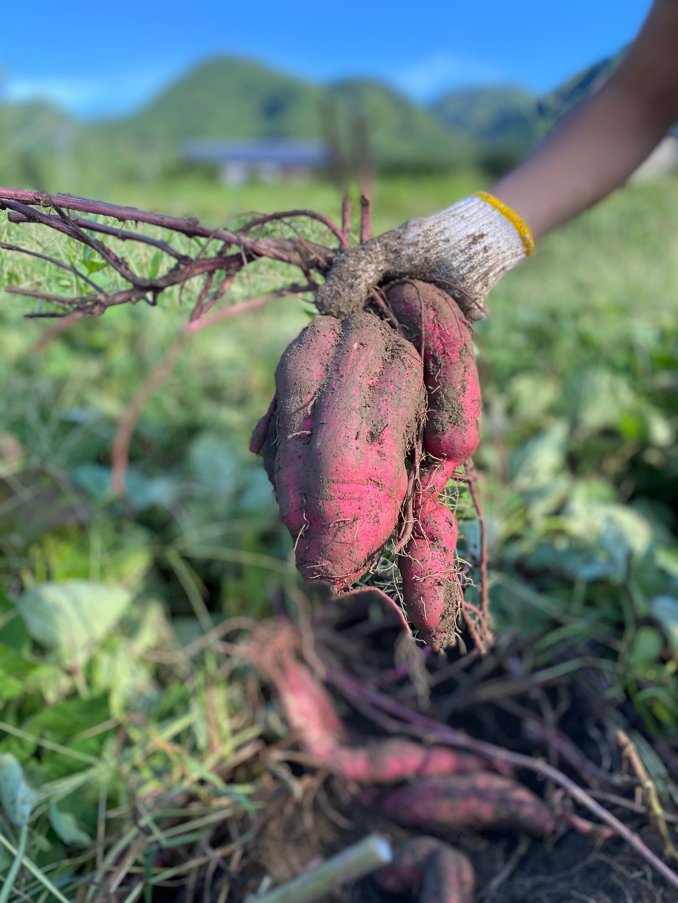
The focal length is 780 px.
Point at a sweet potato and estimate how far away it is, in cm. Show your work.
Pixel: (440, 450)
Edge pixels: (435, 648), (437, 288)
Span in pixels = sqrt((437 - 435)^2 + (648 - 288)^2) = 360 px
True span ≈ 24.2 cm
Distance from the camera = focal length * true span / span in pixels = 780 * 24.2 / 360 = 52.4 cm
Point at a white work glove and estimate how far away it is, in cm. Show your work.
Pixel: (433, 256)
Edge pixels: (317, 291), (529, 229)
Span in pixels = sqrt((529 - 317)^2 + (291 - 229)^2) = 221 px
True span ≈ 15.8 cm
Distance from the camera = focal length * true span / span in pixels = 780 * 15.8 / 221 = 55.8 cm
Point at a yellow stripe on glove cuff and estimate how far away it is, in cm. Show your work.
Pixel: (512, 219)
Edge pixels: (485, 191), (533, 249)
Span in pixels = sqrt((533 - 485)^2 + (249 - 191)^2) = 75 px
True span ≈ 5.7 cm
Distance from the camera = focal length * true span / span in pixels = 780 * 5.7 / 75 = 59.3 cm
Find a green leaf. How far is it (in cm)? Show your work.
Pixel: (72, 616)
Edge pixels: (24, 622), (126, 608)
Span in pixels = sqrt((126 - 24)^2 + (622 - 608)^2) = 103 px
True span ≈ 10.7 cm
Distance from the camera = focal length * true span / span in pixels = 780 * 10.7 / 103 = 81.0 cm
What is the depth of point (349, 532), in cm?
47.5
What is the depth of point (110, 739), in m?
0.733
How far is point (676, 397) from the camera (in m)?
1.183
